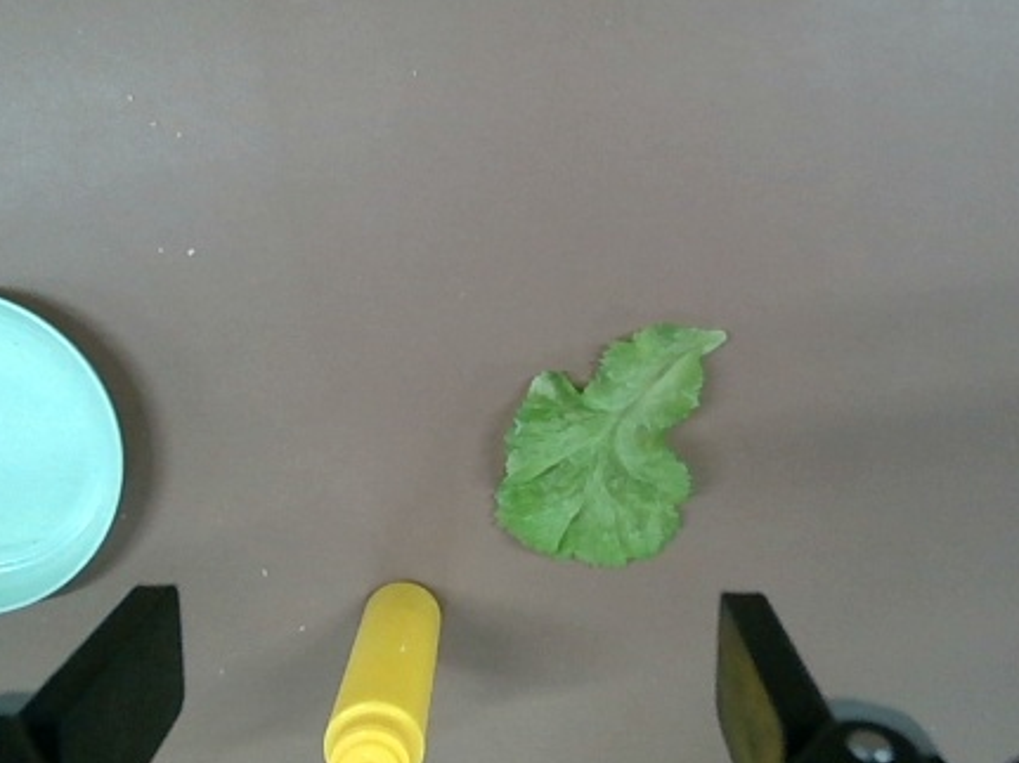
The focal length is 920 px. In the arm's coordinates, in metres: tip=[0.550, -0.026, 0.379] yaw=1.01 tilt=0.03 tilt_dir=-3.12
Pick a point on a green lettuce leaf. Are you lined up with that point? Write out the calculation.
Green lettuce leaf: at (594, 487)
Going straight down, the gripper lands at: (505, 322)
Gap right in the image ~ 0.053 m
Gap up in the image ~ -0.099 m
Image right, in the arm's axes = (cos(yaw), sin(yaw)) = (cos(1.01), sin(1.01)) = (0.532, 0.847)
Image up, in the arm's axes = (-sin(yaw), cos(yaw)) = (-0.847, 0.532)
Move = gap right * image right + gap up * image up = 0.053 * (0.532, 0.847) + (-0.099) * (-0.847, 0.532) = (0.112, -0.008) m
Target = tip + move = (0.550, -0.026) + (0.112, -0.008) = (0.662, -0.034) m
Length of the move = sqrt(0.112**2 + (-0.008)**2) = 0.112 m
Lined up (within 0.02 m)? 0.112 >= 0.02, so no
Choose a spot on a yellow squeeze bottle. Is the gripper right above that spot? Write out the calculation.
Yellow squeeze bottle: at (379, 724)
Going straight down, the gripper lands at: (505, 322)
Gap right in the image ~ -0.058 m
Gap up in the image ~ -0.170 m
Image right, in the arm's axes = (cos(yaw), sin(yaw)) = (cos(1.01), sin(1.01)) = (0.532, 0.847)
Image up, in the arm's axes = (-sin(yaw), cos(yaw)) = (-0.847, 0.532)
Move = gap right * image right + gap up * image up = -0.058 * (0.532, 0.847) + (-0.170) * (-0.847, 0.532) = (0.113, -0.140) m
Target = tip + move = (0.550, -0.026) + (0.113, -0.140) = (0.663, -0.166) m
Length of the move = sqrt(0.113**2 + (-0.140)**2) = 0.180 m
Lined up (within 0.02 m)? 0.180 >= 0.02, so no
